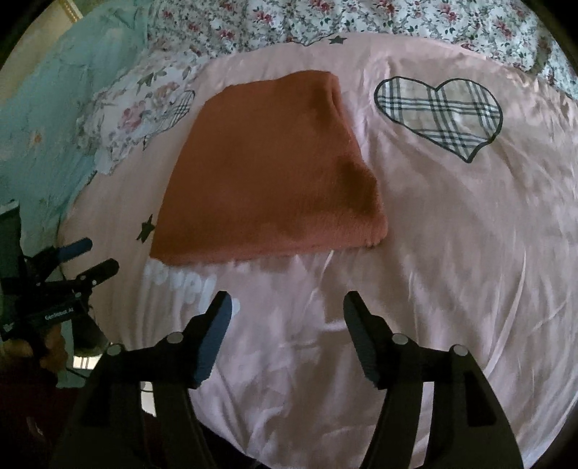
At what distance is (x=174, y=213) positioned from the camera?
0.22 m

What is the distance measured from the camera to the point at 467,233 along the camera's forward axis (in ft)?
0.45

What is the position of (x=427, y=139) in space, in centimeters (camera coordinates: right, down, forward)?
(16.4, -11.4, 20.3)

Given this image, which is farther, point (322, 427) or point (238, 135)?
point (238, 135)

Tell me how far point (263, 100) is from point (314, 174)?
16.8 cm

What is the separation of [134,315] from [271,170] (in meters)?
0.24

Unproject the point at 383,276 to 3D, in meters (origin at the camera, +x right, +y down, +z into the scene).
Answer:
(0.074, 0.030, 0.158)

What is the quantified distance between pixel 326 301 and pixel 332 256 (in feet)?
0.13

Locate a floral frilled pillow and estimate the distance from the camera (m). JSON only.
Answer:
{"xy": [137, 115], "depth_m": 0.442}

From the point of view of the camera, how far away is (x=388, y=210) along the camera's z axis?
0.18 meters

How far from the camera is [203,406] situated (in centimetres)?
15.4

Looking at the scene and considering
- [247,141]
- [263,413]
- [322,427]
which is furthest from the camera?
[247,141]

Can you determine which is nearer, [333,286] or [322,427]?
[322,427]

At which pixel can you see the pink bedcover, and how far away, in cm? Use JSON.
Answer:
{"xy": [451, 235], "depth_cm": 14.4}

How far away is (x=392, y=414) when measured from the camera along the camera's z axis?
0.133ft

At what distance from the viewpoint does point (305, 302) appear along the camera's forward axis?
0.17 m

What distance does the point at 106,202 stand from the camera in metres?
0.37

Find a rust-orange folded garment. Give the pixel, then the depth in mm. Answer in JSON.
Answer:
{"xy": [271, 173], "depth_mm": 193}

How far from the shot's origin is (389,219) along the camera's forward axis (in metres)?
0.18

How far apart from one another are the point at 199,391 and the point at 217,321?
0.14 metres

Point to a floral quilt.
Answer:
[361, 18]
